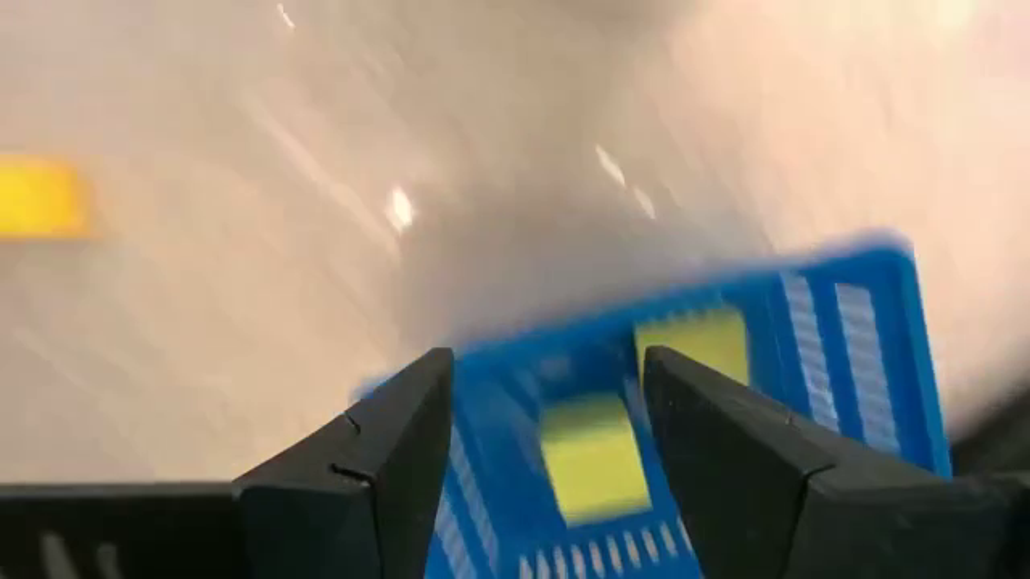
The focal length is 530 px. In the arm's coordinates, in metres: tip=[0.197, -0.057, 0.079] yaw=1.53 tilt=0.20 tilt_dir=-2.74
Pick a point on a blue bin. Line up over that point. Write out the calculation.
Blue bin: at (778, 351)
Where the gripper would land: (560, 291)
Gap right in the picture ≈ 0.082 m
Gap up in the picture ≈ -0.022 m
Picture right, in the arm's axes = (cos(yaw), sin(yaw)) = (cos(1.53), sin(1.53)) = (0.041, 0.999)
Picture up, in the arm's axes = (-sin(yaw), cos(yaw)) = (-0.999, 0.041)
Move = gap right × picture right + gap up × picture up = 0.082 × (0.041, 0.999) + (-0.022) × (-0.999, 0.041) = (0.025, 0.081) m
New position = tip + move = (0.197, -0.057) + (0.025, 0.081) = (0.222, 0.024) m
Length of the move = √(0.025² + 0.081²) = 0.085 m
Lined up already (within 0.02 m)? 0.085 ≥ 0.02, so no
